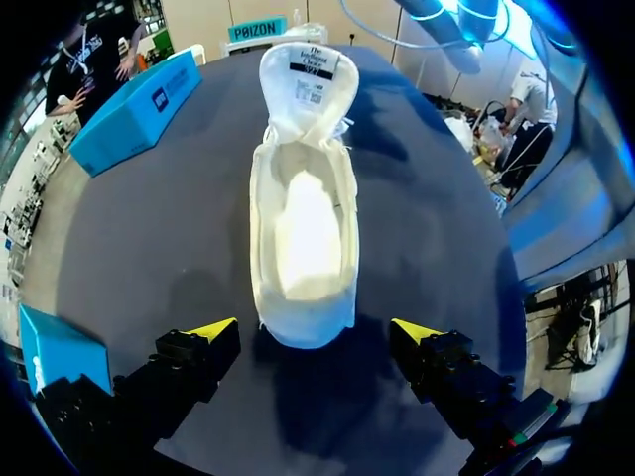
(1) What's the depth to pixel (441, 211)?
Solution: 24.7 cm.
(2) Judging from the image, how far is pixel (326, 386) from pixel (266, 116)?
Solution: 42.2 cm.
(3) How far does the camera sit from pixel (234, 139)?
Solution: 30.7 cm.
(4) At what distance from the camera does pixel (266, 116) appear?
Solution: 33.3 cm.
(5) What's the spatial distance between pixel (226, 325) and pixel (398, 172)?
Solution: 28.3 cm.
